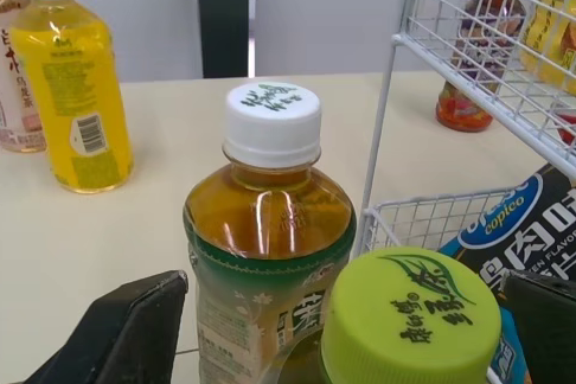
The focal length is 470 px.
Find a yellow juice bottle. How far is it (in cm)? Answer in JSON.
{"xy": [62, 42], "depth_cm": 29.6}
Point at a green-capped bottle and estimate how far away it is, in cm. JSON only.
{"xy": [270, 225], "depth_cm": 15.1}
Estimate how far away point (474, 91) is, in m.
0.18
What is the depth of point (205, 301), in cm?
17.2
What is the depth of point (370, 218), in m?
0.28
